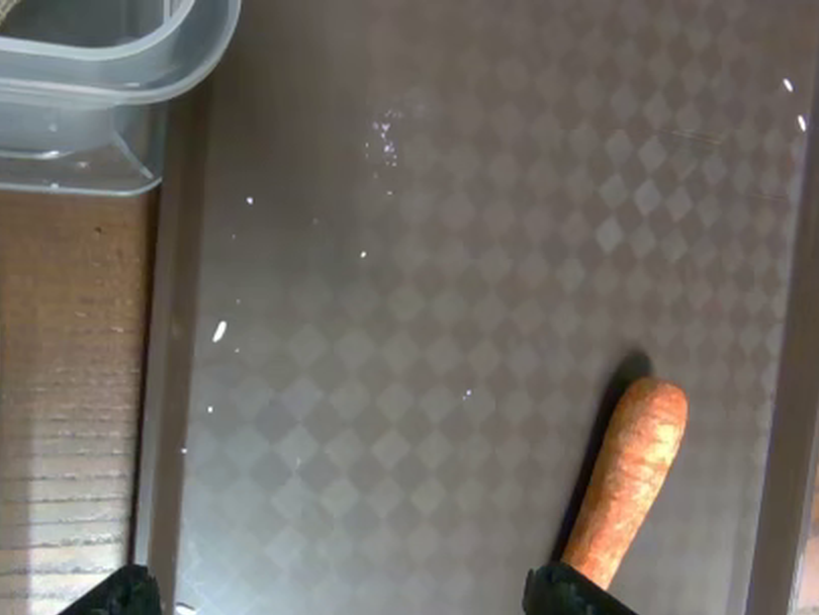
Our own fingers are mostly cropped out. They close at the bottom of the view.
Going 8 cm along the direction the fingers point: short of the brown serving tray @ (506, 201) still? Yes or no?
Yes
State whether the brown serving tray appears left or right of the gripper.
Right
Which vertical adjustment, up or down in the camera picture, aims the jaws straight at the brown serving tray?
Up
